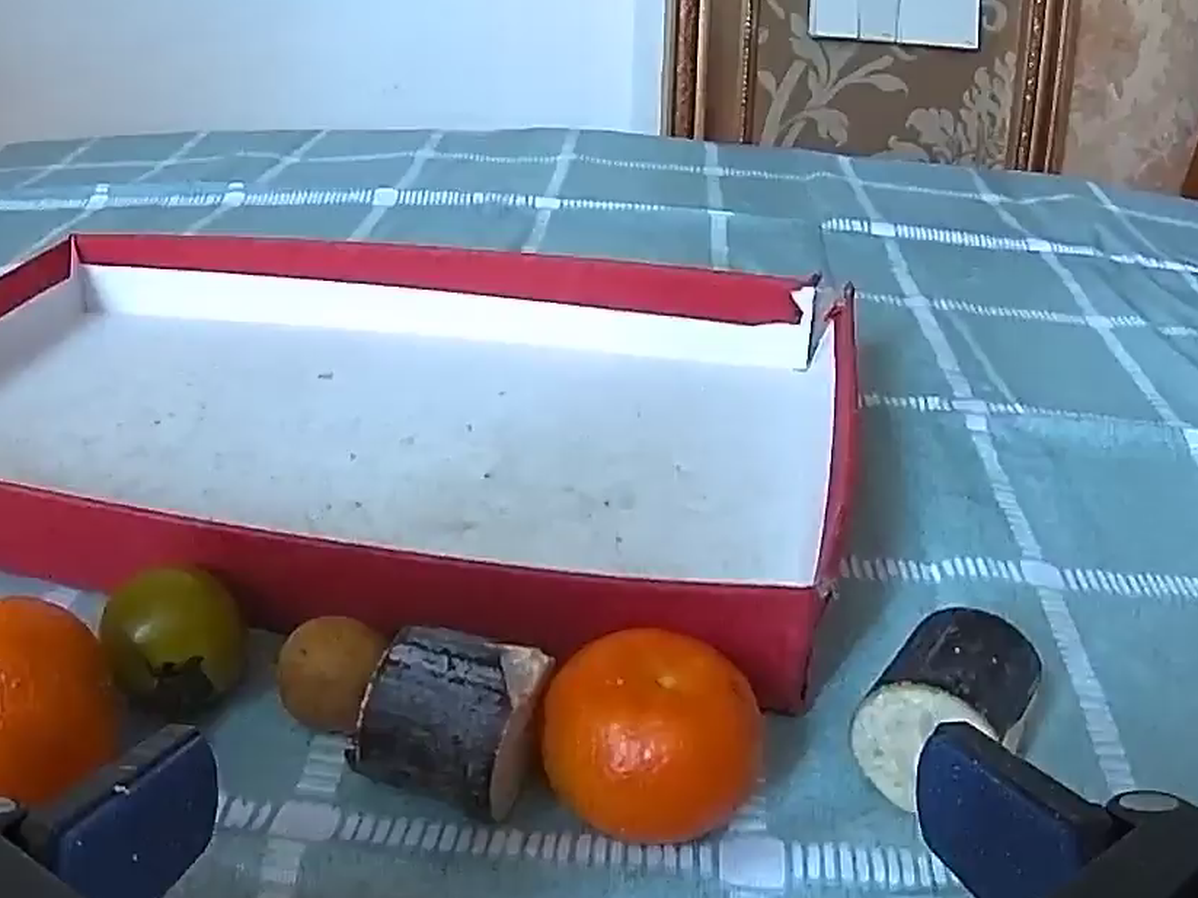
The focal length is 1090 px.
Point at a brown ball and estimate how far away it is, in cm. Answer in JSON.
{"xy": [325, 673], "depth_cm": 22.7}
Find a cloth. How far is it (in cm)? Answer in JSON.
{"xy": [1141, 435], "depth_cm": 36.7}
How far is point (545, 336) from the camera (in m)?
0.408
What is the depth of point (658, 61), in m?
0.898
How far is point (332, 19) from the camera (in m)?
0.910
